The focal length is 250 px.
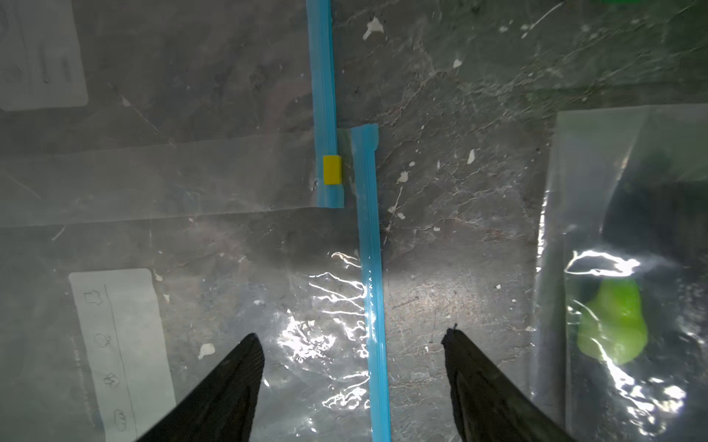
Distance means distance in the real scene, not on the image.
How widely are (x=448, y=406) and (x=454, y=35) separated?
0.641 feet

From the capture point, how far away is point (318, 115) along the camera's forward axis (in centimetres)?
13.0

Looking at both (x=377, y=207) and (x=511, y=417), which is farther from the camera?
(x=377, y=207)

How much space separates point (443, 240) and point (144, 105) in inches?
6.94

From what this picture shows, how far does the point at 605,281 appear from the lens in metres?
0.118

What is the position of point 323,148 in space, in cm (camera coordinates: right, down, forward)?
(-1.5, -3.1, 13.2)

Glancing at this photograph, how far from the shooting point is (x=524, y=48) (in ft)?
0.405

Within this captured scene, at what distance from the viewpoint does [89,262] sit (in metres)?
0.145

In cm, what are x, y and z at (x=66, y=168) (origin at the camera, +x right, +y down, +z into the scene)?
(-16.1, -2.2, 13.9)

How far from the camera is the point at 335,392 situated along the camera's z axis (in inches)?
5.94

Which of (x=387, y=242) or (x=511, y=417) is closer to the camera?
(x=511, y=417)

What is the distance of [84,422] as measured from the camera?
160 mm

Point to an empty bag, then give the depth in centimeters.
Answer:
(229, 276), 14.4 centimeters

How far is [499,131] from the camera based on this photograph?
0.422ft

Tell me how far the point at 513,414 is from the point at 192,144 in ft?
0.549

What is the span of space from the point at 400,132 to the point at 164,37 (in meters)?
0.131

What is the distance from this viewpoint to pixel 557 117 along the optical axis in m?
0.127

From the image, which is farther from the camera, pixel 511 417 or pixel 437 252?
pixel 437 252
